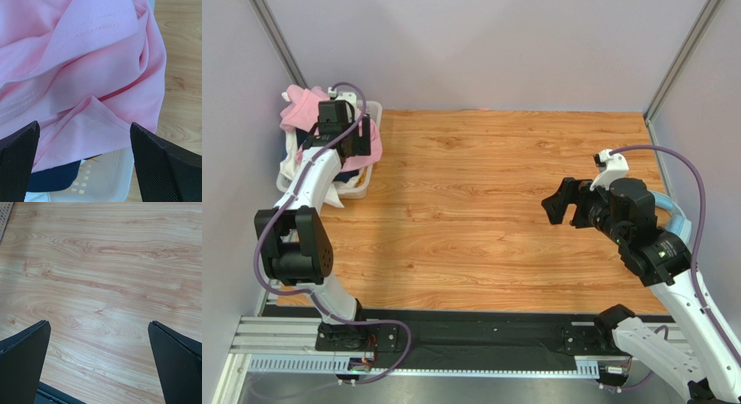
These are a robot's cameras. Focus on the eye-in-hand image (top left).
Is the light pink t-shirt at <71, 75> further left than the gripper is? Reply YES or NO. Answer: YES
Would the hand remain short of the light pink t-shirt at <71, 75> following a 3.6 inches forward move along its axis? Reply YES or NO. Answer: NO
What's the straight-line gap from fingertip to the dark navy t-shirt at <54, 176>? I need it in inches. A rough figure will do. Leave out the unit. Answer: 4
